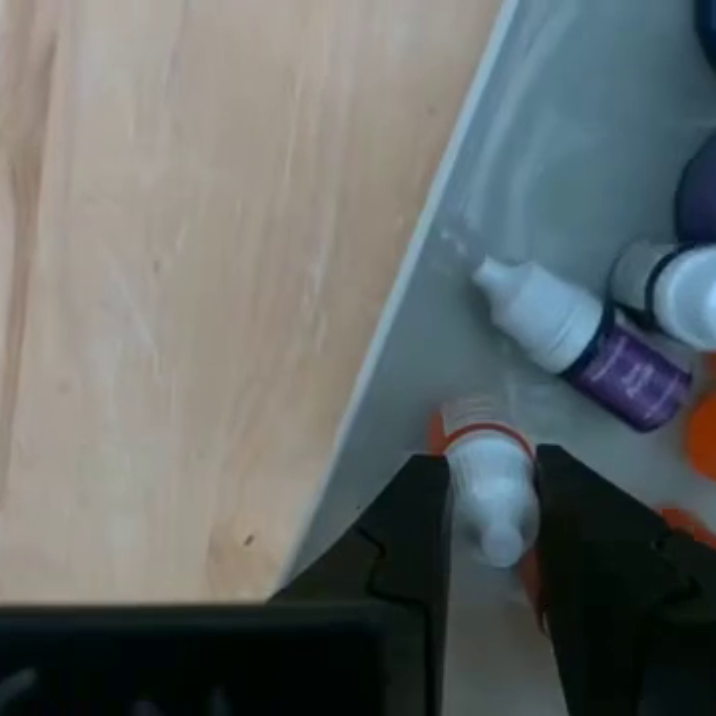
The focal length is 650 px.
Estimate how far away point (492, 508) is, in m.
0.090
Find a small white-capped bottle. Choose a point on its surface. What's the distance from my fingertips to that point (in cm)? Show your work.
Where the fingertips would meet: at (489, 471), depth: about 10.9 cm
Small white-capped bottle: at (709, 295), depth: about 10.4 cm
Forward = object depth - fingertip depth = 10.4 - 10.9 = -0.5 cm
Right of the fingertips: about 3.5 cm
Down from the fingertips: about -2.9 cm
Distance = sqrt(forward^2 + right^2 + down^2) = sqrt((-0.5)^2 + 3.5^2 + (-2.9)^2) = 4.6 cm
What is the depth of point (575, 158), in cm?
13.5
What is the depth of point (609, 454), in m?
0.149
